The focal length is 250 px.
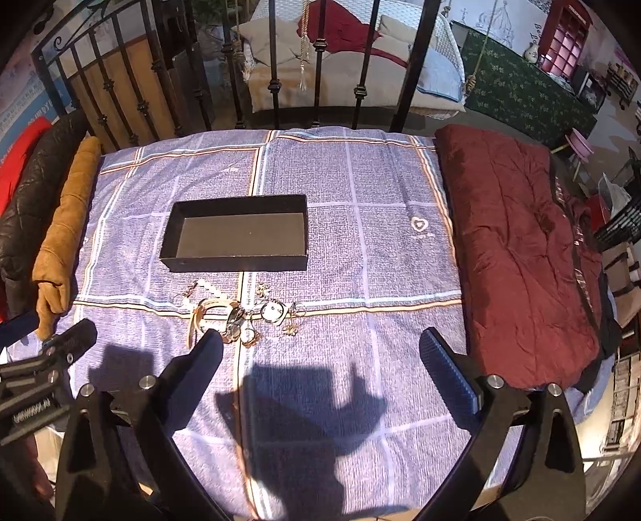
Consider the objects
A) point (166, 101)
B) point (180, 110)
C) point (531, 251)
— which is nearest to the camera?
point (531, 251)

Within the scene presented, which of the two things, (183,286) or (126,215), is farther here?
(126,215)

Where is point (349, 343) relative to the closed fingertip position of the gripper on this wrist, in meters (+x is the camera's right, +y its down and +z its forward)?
(0.034, 0.063, 0.147)

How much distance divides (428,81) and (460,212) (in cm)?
98.2

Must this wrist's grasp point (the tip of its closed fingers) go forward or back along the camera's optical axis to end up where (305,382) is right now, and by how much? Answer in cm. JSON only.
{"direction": "forward", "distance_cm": 12.2}

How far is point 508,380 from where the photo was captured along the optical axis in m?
0.203

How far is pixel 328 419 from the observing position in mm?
232

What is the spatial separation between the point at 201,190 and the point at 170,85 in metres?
0.502

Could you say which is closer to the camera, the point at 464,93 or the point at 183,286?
the point at 183,286

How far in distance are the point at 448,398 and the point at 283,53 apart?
1452 mm

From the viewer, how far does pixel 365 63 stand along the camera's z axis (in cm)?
45.4

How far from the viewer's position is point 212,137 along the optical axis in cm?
44.1

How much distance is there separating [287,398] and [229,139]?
47.2cm

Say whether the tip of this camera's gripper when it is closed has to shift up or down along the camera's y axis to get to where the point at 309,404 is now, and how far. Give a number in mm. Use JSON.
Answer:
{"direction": "down", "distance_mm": 126}

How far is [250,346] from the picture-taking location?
27.1 cm

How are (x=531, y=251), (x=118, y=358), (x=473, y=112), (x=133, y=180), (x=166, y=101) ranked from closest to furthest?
(x=118, y=358)
(x=531, y=251)
(x=133, y=180)
(x=166, y=101)
(x=473, y=112)

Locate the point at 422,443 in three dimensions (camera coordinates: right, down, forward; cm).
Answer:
(12.2, 22.0, 21.3)

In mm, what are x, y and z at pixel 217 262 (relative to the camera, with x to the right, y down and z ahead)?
(-129, 5, 293)

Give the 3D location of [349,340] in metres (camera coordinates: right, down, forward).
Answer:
(0.035, 0.096, 0.279)

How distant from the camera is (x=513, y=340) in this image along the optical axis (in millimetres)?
224

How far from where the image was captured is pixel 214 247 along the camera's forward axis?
0.331m

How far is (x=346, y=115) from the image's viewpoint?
3.523 feet

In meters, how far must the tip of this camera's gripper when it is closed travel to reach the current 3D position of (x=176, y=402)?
0.084

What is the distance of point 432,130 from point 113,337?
67.49 inches

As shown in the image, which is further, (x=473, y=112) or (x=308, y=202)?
(x=473, y=112)

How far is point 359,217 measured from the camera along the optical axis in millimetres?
363

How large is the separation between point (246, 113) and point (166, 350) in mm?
1212
